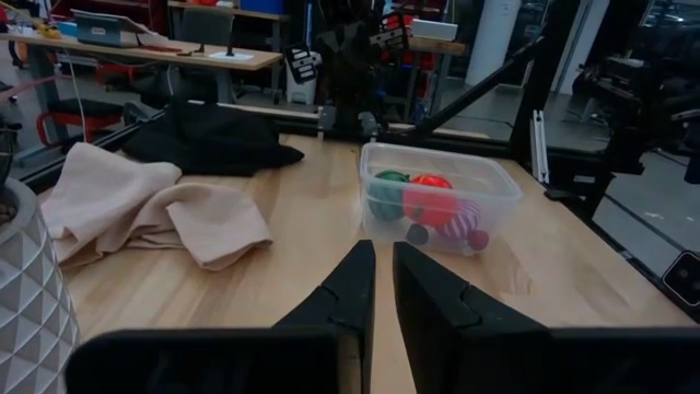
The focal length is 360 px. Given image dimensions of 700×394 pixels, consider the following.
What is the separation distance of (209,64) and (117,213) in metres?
1.981

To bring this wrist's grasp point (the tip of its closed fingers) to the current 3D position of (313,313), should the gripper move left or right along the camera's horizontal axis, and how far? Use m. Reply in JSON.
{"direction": "left", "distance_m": 0.017}

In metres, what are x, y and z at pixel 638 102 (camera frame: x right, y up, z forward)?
(0.583, 0.199, 0.714)

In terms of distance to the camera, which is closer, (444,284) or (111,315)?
(444,284)

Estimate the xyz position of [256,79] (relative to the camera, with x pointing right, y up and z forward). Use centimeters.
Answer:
(-121.3, 152.3, 445.6)

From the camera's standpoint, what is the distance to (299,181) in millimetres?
547

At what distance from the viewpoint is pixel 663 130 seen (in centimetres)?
68.8

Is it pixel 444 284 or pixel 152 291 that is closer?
pixel 444 284

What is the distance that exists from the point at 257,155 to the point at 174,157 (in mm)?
126

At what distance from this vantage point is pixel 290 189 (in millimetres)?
516

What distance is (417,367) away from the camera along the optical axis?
83 mm

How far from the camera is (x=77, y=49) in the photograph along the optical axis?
212.4cm

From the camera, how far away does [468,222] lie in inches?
15.06

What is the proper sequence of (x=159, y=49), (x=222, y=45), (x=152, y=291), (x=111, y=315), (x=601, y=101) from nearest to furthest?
(x=111, y=315)
(x=152, y=291)
(x=601, y=101)
(x=159, y=49)
(x=222, y=45)

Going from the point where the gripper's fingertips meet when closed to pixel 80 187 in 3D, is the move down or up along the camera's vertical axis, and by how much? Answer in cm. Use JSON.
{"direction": "up", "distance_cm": 3.2}

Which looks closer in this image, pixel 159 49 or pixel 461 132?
pixel 461 132

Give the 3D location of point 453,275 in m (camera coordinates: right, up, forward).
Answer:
(0.023, -0.017, 0.081)

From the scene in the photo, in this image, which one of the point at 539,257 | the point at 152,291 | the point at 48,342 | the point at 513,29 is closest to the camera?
the point at 48,342

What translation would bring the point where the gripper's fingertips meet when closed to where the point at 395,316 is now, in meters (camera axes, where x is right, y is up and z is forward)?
(0.028, -0.085, 0.205)

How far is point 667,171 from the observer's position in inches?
150.04

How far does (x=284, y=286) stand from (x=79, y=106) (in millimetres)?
3042

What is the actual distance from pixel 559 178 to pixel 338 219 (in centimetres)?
57.9

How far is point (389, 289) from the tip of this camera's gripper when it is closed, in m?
0.247

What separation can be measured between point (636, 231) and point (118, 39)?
3.751 metres

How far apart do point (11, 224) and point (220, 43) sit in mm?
2970

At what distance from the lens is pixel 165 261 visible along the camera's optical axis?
33.5 cm

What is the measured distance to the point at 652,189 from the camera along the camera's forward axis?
131.28 inches
